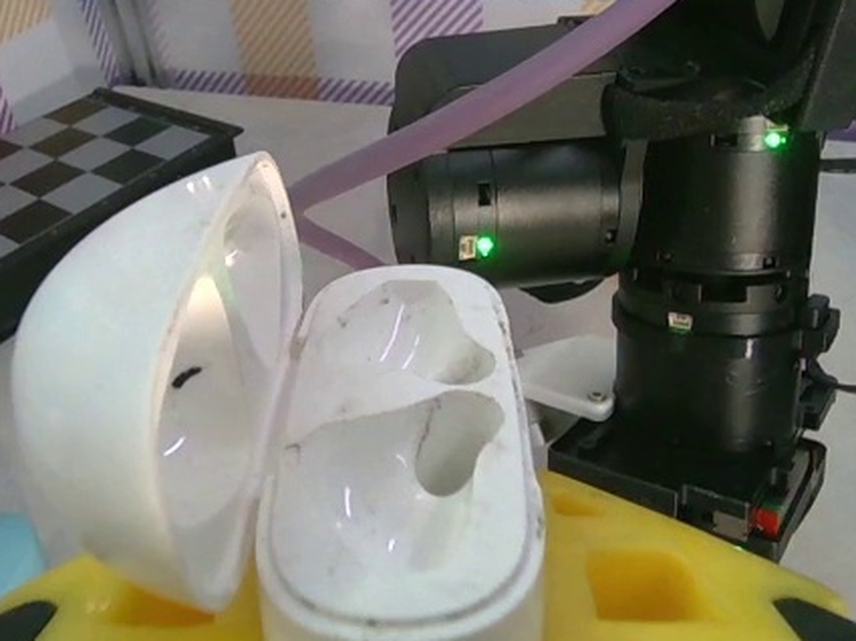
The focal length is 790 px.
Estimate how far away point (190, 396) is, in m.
0.060
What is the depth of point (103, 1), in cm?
80.6
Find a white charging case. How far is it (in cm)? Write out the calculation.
Location: (208, 426)
Edges: (66, 258), (542, 600)
Span in the image = √((542 - 66)² + (600 - 258)²) = 586 px
Real span ≈ 4.2 cm
Distance = focal length · real span / span in the image = 790 · 4.2 / 586 = 5.7 cm
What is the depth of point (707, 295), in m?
0.225
